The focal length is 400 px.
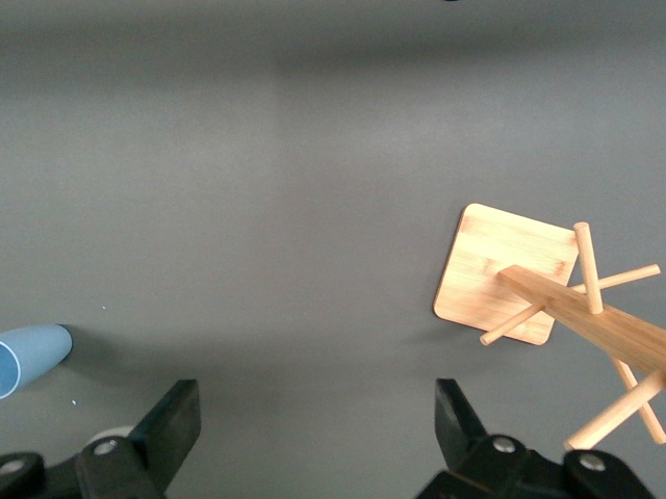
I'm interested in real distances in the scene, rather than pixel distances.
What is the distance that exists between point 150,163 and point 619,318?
56.7cm

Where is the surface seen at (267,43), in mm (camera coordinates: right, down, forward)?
(-91, -278, 534)

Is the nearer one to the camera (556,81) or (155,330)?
(556,81)

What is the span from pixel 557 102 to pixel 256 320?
0.501 meters

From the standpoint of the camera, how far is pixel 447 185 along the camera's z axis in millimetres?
540

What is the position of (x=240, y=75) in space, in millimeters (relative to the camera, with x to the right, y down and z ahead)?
(-128, -237, 540)

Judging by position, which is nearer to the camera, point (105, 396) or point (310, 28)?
point (310, 28)

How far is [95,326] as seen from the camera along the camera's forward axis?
587 millimetres

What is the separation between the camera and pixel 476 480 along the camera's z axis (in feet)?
0.294

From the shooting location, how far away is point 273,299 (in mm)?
568

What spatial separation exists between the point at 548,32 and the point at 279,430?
0.657 m

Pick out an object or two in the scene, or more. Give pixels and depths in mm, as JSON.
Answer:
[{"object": "cup", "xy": [30, 360], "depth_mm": 509}]

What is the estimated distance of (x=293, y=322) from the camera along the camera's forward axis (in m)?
0.570

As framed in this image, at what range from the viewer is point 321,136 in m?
0.543

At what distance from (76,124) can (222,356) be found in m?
0.386

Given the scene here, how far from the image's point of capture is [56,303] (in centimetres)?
58.6

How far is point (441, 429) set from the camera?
0.140 m
